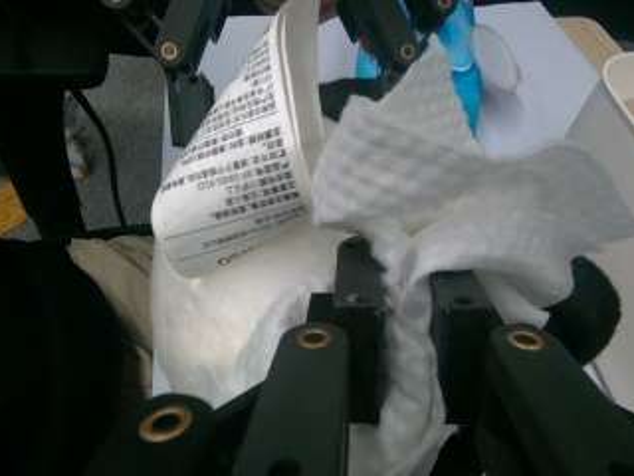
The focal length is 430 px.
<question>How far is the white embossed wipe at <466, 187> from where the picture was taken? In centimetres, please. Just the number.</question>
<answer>9.0</answer>
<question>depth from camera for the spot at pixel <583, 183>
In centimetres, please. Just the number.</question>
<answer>8.8</answer>
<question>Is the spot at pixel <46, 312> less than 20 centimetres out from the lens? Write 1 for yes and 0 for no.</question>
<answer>0</answer>
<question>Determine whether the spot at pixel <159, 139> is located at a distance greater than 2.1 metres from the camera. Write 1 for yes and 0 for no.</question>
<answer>0</answer>
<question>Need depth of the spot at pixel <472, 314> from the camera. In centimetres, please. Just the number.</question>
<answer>7.4</answer>
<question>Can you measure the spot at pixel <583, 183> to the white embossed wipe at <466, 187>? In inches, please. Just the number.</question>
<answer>1.0</answer>
